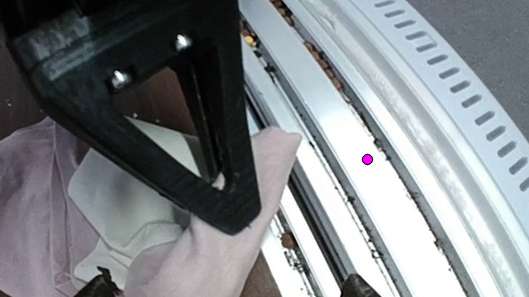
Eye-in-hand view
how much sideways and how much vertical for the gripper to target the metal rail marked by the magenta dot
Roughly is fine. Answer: Right 0.07m, then up 0.00m.
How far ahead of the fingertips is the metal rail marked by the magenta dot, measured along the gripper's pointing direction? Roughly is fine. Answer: 0.07m.
